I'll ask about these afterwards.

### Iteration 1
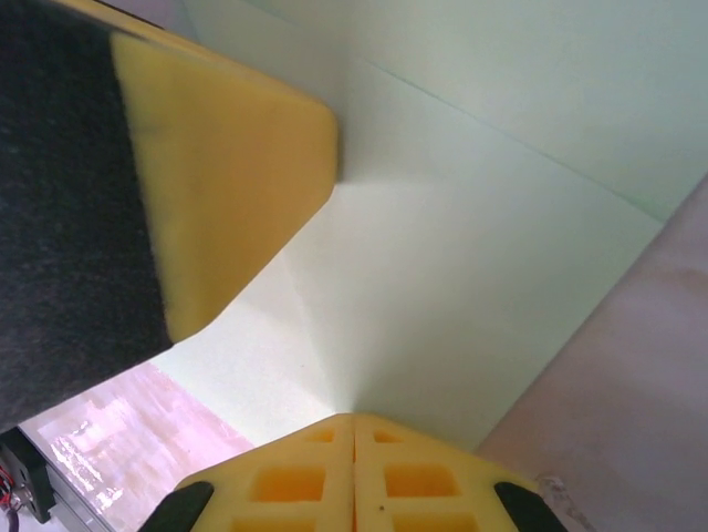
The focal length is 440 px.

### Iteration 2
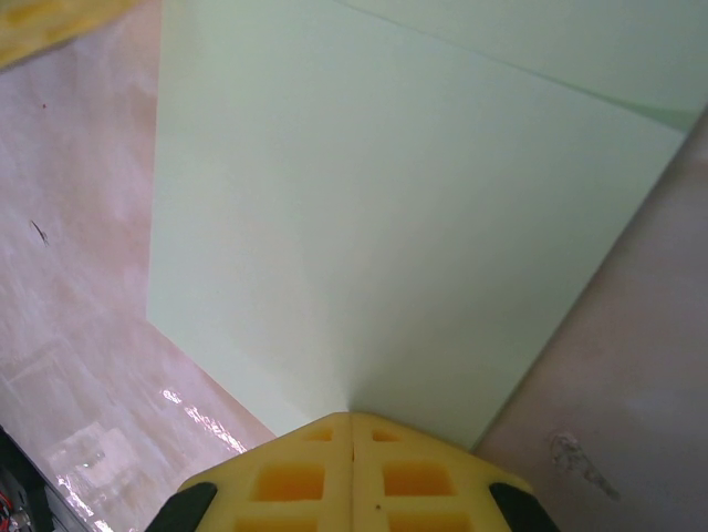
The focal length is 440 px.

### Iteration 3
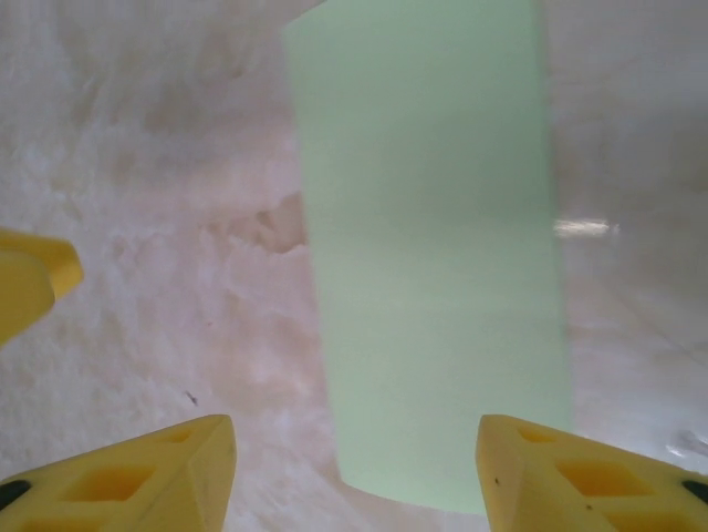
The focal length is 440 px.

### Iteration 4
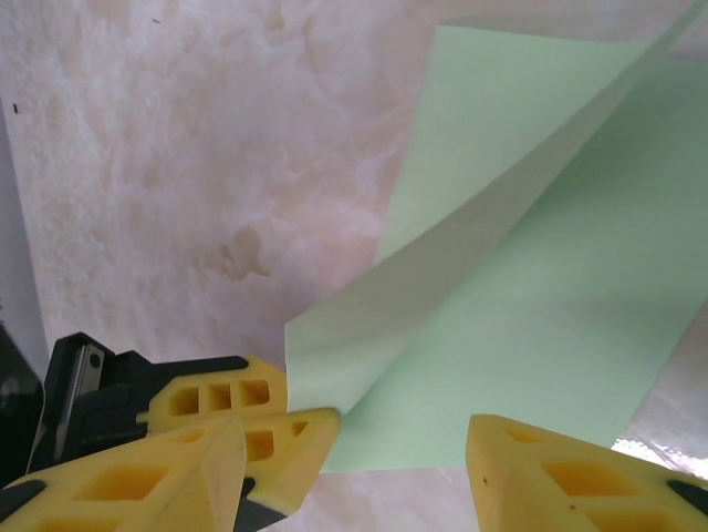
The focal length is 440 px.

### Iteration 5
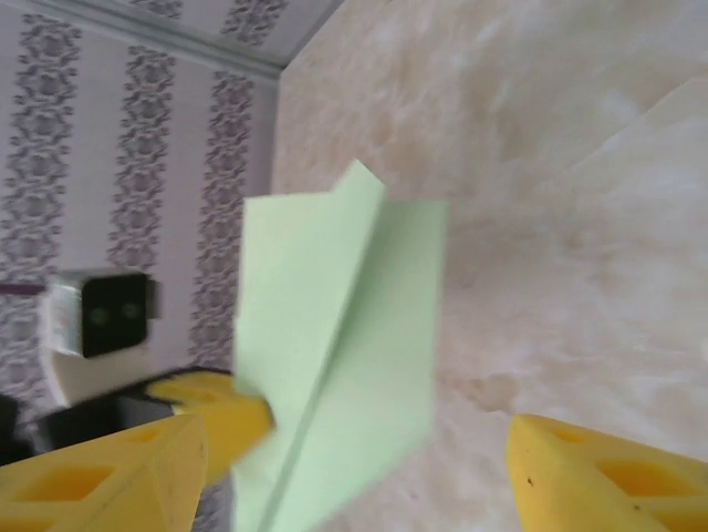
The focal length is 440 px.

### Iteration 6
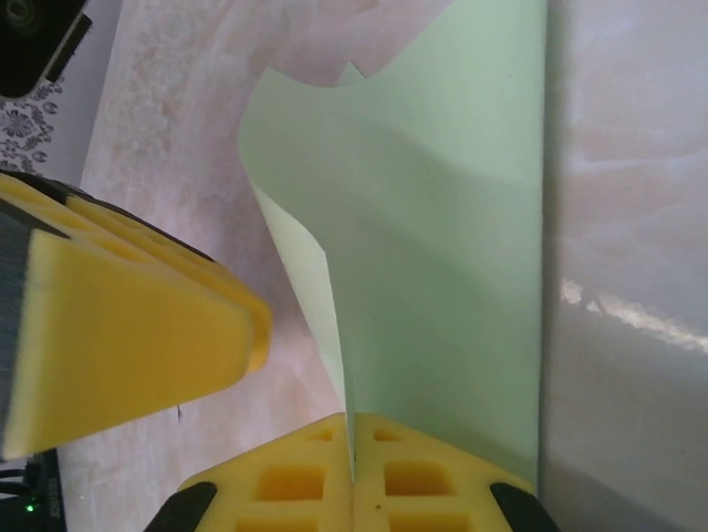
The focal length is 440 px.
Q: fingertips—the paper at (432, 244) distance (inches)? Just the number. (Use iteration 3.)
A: 3.4
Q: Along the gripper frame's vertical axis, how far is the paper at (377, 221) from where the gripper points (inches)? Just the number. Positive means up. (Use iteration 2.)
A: 1.9
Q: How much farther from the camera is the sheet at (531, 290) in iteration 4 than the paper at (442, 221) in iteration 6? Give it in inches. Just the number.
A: 1.2
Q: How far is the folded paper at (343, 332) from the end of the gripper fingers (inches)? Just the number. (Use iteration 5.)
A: 3.2
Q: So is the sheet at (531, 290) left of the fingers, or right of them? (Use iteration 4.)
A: right
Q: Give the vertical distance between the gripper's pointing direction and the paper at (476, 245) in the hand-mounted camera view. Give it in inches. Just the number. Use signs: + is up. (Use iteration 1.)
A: 1.8
